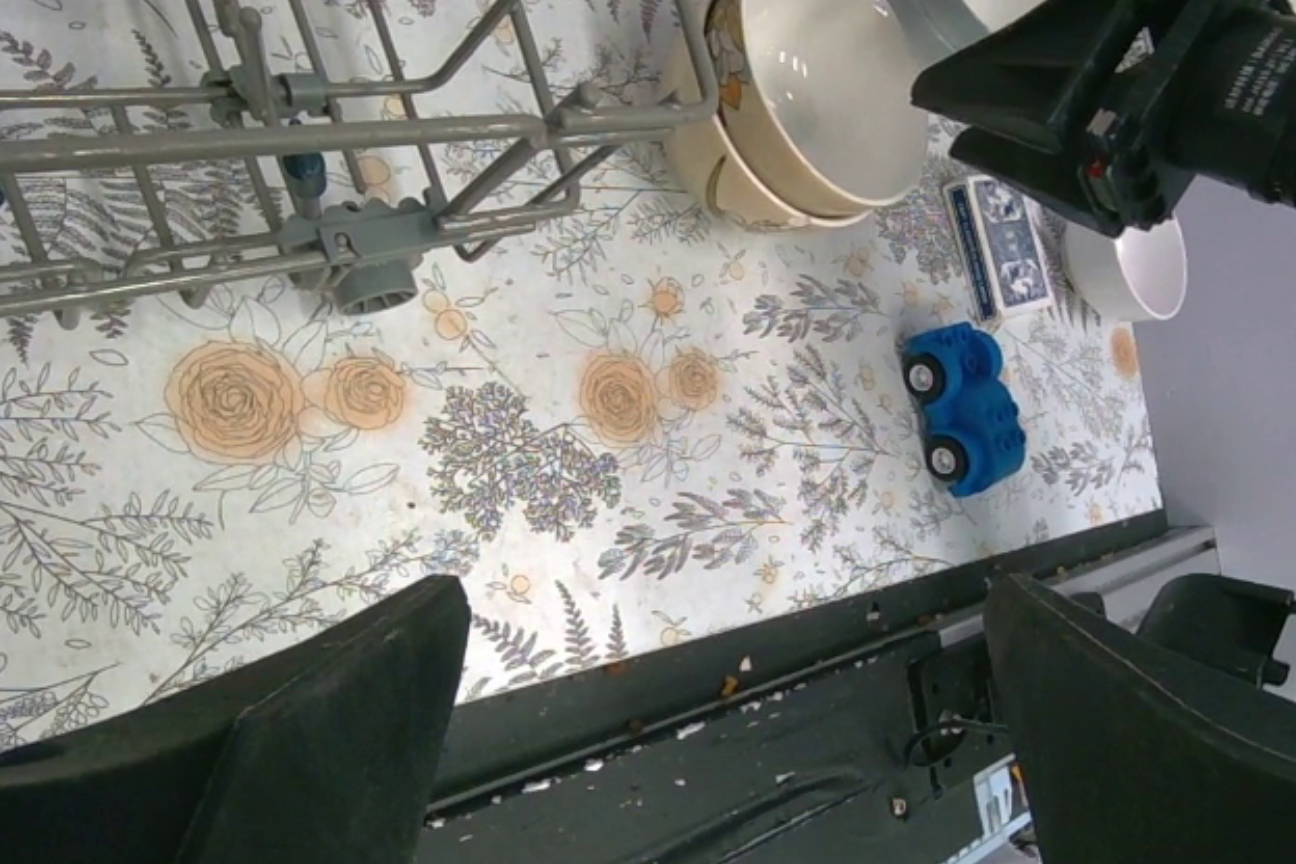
Tip to tip, the blue toy car at (975, 441) measures about 9 centimeters.
For the blue toy car at (975, 441), the width is 5 centimeters.
Going straight from the rack at (345, 244) to the bowl at (1126, 273) covers 57 centimeters.
Measured from the camera, the rack at (345, 244) is 23 centimeters away.
Of the bowl at (1126, 273) and the blue toy car at (975, 441), the one sitting further away is the bowl.
